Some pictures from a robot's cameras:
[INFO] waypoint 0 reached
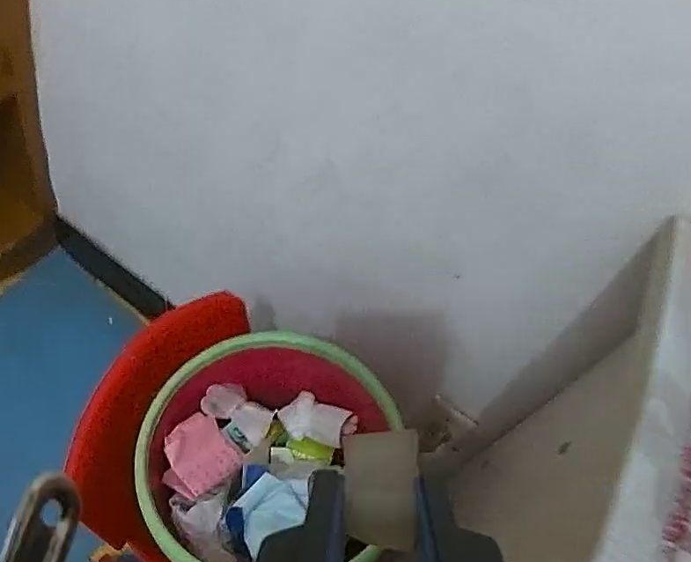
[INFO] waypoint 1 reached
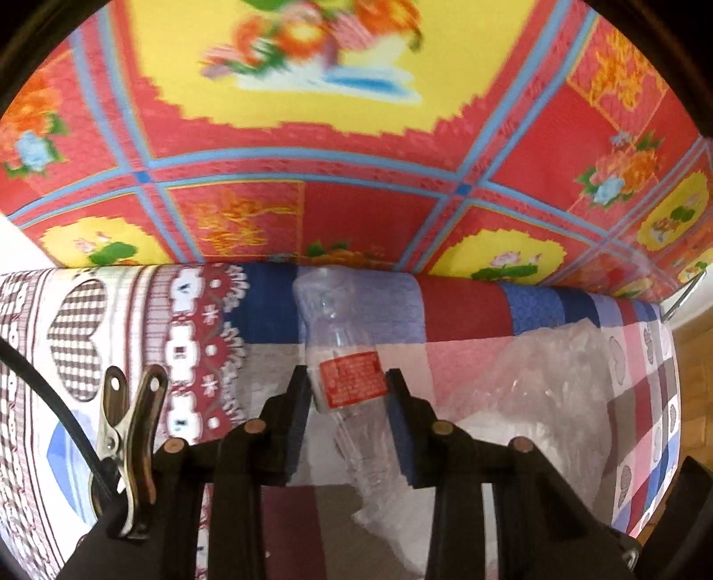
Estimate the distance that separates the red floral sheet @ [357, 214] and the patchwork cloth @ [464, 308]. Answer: 9.8 centimeters
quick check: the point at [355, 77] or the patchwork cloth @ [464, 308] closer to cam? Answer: The point at [355, 77]
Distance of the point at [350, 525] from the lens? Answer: 11.3 centimeters
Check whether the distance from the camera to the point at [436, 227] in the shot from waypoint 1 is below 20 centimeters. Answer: Yep
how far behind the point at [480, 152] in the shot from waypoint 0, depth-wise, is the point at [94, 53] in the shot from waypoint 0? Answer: 18.2 centimeters
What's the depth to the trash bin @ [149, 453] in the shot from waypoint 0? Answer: 44.2 centimeters
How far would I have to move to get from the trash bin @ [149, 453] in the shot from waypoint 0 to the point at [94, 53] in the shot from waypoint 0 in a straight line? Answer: 52.3 centimeters
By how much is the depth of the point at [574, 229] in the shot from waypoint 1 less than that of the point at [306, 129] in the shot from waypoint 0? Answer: 40.3 centimeters
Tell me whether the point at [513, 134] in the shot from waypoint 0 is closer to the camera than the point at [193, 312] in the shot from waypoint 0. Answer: Yep
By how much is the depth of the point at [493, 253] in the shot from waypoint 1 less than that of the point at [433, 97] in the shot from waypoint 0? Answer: 27.2 centimeters
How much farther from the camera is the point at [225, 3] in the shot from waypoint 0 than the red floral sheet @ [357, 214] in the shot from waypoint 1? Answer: 34.8 centimeters
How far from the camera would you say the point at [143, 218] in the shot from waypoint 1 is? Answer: 11.3 centimeters
